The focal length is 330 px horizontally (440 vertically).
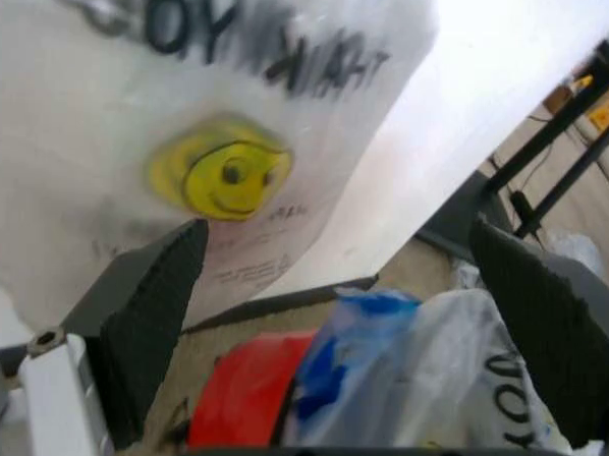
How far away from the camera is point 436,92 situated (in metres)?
0.387

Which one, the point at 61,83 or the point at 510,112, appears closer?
the point at 61,83

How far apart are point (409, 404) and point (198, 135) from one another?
0.188 meters

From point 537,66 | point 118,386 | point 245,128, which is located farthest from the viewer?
point 537,66

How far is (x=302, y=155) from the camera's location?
0.310 m

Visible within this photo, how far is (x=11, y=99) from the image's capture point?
0.617 ft

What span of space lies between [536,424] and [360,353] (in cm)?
18.6

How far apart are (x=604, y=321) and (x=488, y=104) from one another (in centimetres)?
45.2

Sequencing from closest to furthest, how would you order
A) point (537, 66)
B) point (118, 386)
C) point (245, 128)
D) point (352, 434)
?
point (118, 386) < point (352, 434) < point (245, 128) < point (537, 66)

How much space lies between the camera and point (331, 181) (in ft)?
1.231

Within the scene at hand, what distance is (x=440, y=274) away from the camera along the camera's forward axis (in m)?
1.052

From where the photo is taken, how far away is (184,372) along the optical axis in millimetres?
537

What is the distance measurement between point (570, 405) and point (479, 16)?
334 millimetres

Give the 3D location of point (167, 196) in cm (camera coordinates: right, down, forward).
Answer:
(-10.4, -1.8, 25.4)

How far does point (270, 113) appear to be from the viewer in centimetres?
25.6

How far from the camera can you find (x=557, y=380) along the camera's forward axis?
3.26 inches

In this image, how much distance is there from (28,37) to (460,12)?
336 mm

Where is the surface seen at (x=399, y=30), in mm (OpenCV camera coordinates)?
(81, -125, 278)

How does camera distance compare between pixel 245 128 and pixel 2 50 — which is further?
pixel 245 128

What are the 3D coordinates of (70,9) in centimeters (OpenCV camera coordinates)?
(-11.7, -8.2, 16.8)

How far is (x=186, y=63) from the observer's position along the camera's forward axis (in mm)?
203

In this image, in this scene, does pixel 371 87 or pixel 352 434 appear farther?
pixel 371 87

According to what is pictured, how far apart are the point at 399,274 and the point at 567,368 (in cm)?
89.1
